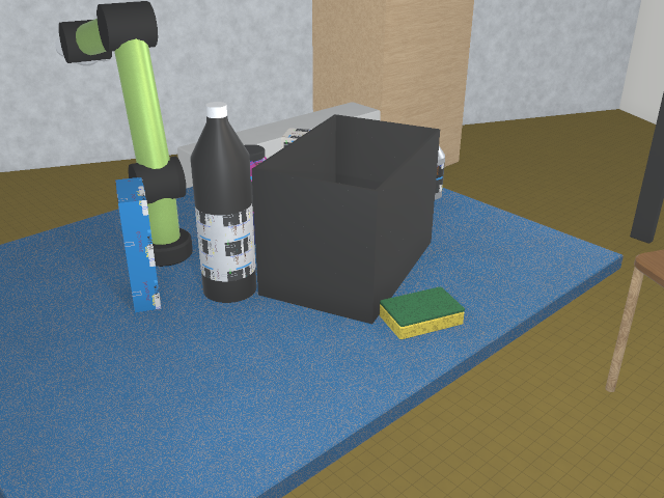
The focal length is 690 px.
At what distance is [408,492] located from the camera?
1762 millimetres

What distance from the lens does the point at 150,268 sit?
105.3cm

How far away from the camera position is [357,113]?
2.760 meters

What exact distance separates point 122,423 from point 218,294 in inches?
11.51

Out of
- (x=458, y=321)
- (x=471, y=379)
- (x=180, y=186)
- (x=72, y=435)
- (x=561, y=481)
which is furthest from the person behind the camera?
(x=471, y=379)

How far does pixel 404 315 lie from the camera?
102.3 cm

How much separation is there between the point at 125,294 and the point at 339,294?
1.173 feet

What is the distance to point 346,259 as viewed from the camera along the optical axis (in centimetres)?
102.4

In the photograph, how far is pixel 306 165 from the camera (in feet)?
3.894

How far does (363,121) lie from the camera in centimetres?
124.2

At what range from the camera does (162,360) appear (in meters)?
0.973

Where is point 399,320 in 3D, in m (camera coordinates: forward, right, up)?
(1.013, 0.100, -0.104)

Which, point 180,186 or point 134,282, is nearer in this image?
point 134,282

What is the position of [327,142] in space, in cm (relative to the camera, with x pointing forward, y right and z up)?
(124.9, -0.8, 19.2)

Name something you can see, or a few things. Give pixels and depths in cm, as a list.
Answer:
- sponge (421, 312): 103.1 cm
- bottle (223, 210): 103.0 cm
- box (138, 244): 102.9 cm

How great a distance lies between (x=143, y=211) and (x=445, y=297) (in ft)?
1.552

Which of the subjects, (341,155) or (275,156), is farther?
(341,155)

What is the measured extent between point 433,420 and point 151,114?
1.266 m
